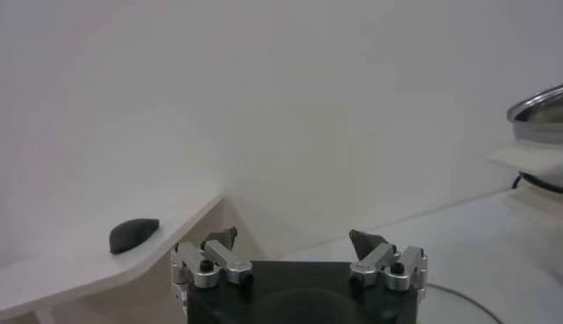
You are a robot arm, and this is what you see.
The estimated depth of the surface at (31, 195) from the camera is 76 cm.
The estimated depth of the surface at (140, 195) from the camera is 73 cm.
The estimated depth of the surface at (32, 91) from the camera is 68 cm.
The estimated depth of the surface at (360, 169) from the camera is 64 cm.
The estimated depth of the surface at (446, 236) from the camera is 54 cm.
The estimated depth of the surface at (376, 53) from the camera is 58 cm.
